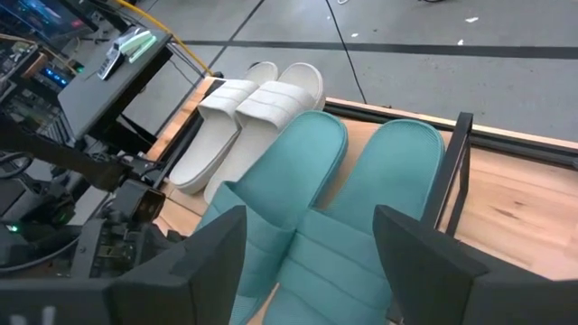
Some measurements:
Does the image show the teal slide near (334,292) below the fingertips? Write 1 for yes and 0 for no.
1.

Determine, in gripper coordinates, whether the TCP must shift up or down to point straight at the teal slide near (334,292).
Down.

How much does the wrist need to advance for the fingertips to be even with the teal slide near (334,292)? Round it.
Approximately 0.09 m.

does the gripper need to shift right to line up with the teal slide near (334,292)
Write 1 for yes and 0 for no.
1

